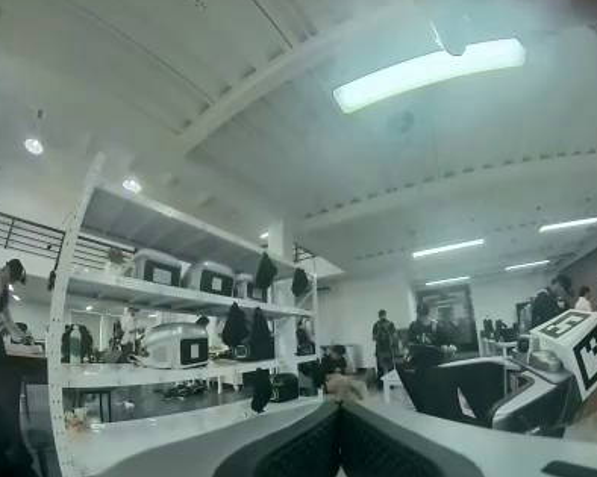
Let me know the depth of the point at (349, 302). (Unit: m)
5.378 m
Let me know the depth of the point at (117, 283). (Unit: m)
0.885 m
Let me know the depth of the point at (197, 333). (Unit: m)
1.226 m
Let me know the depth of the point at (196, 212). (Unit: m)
3.753 m
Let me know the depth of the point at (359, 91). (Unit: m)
1.322 m
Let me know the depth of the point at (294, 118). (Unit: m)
1.923 m
